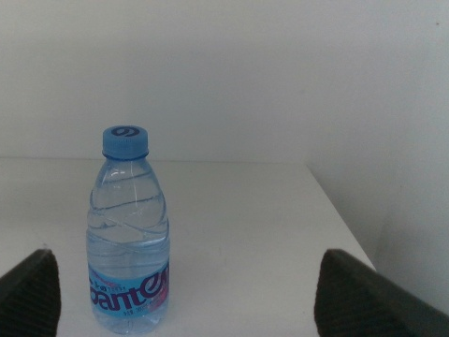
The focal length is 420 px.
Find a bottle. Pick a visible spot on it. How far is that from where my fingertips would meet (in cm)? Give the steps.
Where the fingertips would meet: pixel (190, 281), depth ≈ 11.9 cm
Bottle: pixel (127, 220), depth ≈ 31.1 cm
Ahead = object depth - fingertip depth = 31.1 - 11.9 = 19.2 cm
Right of the fingertips ≈ -3.5 cm
Down from the fingertips ≈ 0.7 cm
Total distance = sqrt(ahead^2 + right^2 + down^2) = sqrt(19.2^2 + (-3.5)^2 + 0.7^2) = 19.5 cm
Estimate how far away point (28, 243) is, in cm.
45.3
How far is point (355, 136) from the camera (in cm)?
64.6
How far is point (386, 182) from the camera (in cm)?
68.0
